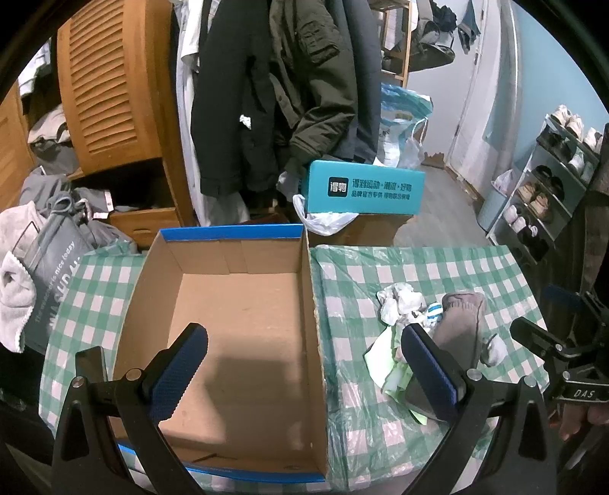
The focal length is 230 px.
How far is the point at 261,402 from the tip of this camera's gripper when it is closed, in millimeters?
216

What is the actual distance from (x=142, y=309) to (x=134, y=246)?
727mm

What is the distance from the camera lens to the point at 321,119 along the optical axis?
48.6cm

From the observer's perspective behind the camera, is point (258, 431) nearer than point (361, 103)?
Yes

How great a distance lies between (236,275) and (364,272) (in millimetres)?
228

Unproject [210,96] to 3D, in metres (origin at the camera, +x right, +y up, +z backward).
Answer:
(-0.221, 0.383, -0.427)

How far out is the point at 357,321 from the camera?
0.350 metres

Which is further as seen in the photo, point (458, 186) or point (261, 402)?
point (458, 186)

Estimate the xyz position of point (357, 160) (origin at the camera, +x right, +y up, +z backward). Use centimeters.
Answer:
(14.9, 26.1, -58.1)

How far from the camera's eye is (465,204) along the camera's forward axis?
4.371ft

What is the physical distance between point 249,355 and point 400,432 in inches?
9.62

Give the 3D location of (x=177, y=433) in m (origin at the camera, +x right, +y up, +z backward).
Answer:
(-0.171, -0.241, -0.215)

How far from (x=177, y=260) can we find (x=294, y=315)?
0.722 ft

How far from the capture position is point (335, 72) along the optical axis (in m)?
0.398

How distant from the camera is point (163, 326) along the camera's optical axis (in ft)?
0.980

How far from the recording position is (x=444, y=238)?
1.064m

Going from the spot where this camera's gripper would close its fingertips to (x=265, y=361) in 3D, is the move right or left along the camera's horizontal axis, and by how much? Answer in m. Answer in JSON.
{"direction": "left", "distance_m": 0.052}

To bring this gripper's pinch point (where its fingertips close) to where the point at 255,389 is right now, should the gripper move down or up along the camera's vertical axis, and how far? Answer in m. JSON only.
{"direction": "down", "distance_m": 0.146}

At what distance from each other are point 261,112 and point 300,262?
0.395 m

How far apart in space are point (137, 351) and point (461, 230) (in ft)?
4.834

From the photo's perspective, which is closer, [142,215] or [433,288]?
[433,288]

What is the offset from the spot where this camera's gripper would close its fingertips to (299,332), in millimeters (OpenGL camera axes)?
(-5, -79, -206)

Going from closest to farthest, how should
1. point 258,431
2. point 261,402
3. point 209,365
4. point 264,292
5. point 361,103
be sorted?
point 258,431 → point 261,402 → point 209,365 → point 264,292 → point 361,103

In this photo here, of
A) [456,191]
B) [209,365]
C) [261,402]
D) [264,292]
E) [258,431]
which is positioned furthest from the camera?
[456,191]

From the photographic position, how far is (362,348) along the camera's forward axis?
321 mm

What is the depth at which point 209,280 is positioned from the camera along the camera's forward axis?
385 millimetres

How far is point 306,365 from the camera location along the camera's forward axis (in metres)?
0.304
